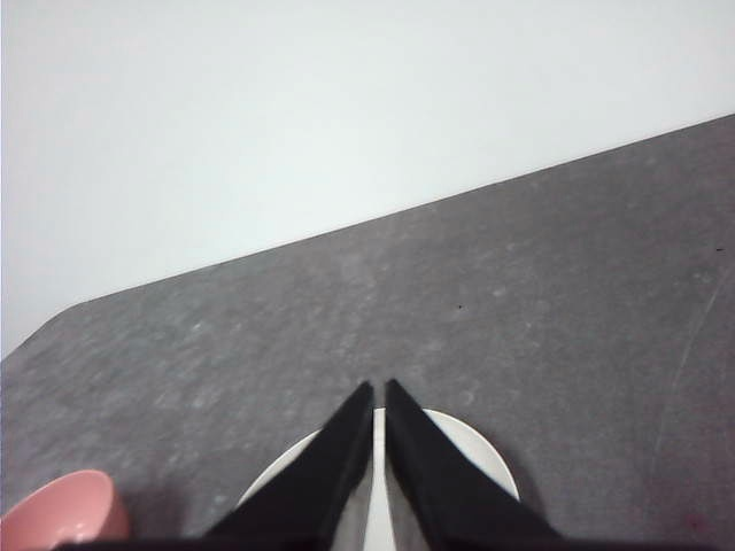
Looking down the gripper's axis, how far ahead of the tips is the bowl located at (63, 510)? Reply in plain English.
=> 21.4 centimeters ahead.
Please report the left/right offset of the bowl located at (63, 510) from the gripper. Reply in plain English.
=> Should be 25.1 centimeters to the left.
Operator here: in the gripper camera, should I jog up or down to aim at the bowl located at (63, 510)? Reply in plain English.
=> The answer is down.
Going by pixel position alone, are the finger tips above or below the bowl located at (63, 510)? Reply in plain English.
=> The finger tips appear above the bowl located at (63, 510) in the photo.
